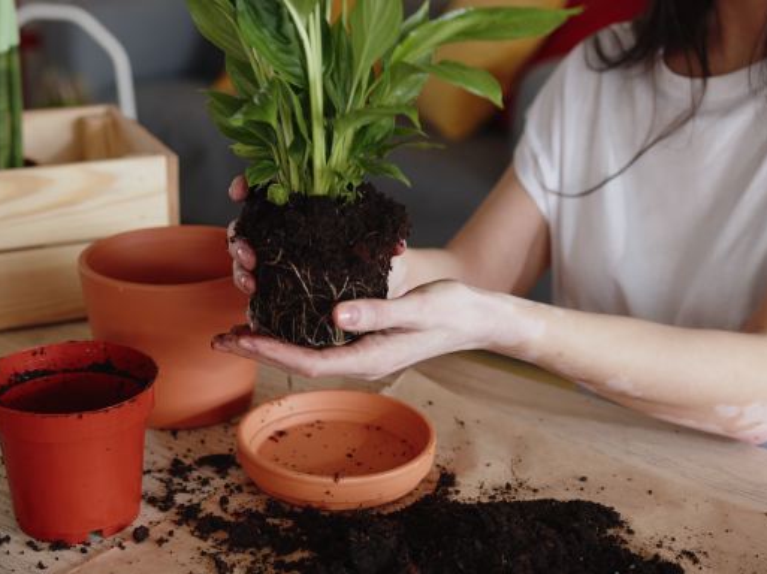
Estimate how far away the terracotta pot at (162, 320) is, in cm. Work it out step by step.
Opposite edges: (168, 226), (168, 428)
True size ≈ 20.6 cm
Size in the image = 428 − 226 = 202 px
Focal length ≈ 1010 px
Depth = focal length × true size ÷ size in the image = 1010 × 20.6 ÷ 202 = 103.0 cm
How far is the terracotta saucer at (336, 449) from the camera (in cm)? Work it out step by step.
Opposite edges: (236, 449), (436, 449)
True size ≈ 19.0 cm
Size in the image = 436 − 236 = 200 px
Depth = focal length × true size ÷ size in the image = 1010 × 19.0 ÷ 200 = 96.0 cm
